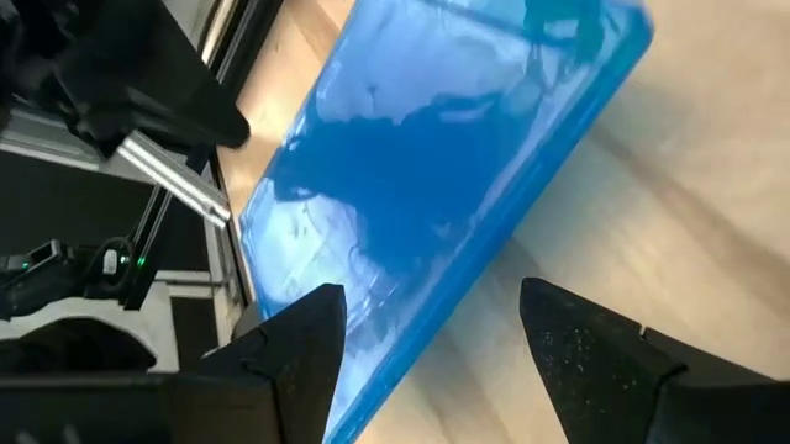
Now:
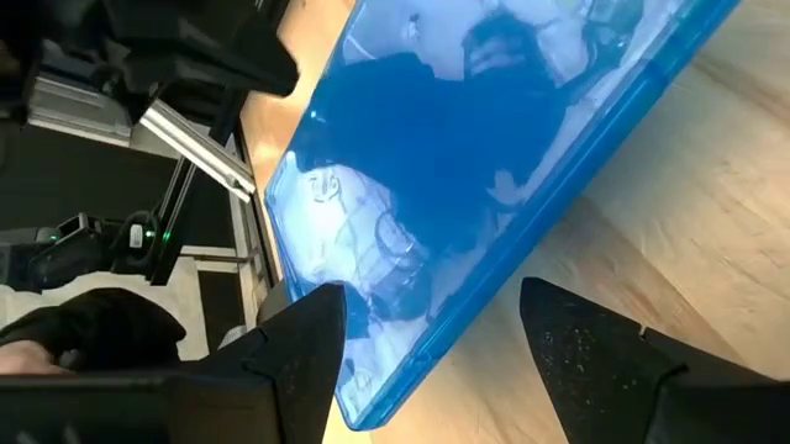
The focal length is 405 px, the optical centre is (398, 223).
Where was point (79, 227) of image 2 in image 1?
[52, 254]
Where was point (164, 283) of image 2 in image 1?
[138, 307]
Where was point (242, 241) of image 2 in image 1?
[217, 265]
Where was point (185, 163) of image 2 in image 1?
[162, 189]
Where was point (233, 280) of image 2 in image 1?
[207, 305]
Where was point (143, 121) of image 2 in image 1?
[119, 150]
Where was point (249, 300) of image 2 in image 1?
[224, 323]
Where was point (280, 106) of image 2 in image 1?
[258, 136]
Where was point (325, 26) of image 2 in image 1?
[295, 69]
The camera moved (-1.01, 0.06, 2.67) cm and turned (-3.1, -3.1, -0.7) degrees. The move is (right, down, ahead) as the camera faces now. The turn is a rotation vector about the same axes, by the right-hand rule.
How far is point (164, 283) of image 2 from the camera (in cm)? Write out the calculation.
In image 1: (138, 307)
Lens distortion: small
With the camera's turn undone = (138, 307) rotated by (3.1, 3.1, 0.7) degrees = (169, 279)
Parallax in x = 169 - 164 = 5 px, too small to triangulate
Depth by eye ≈ 51.9 cm
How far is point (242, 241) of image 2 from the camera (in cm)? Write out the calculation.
In image 1: (217, 265)
Lens distortion: small
With the camera's turn undone = (217, 265) rotated by (3.1, 3.1, 0.7) degrees = (243, 240)
Parallax in x = 243 - 242 = 1 px, too small to triangulate
Depth by eye ≈ 245.4 cm
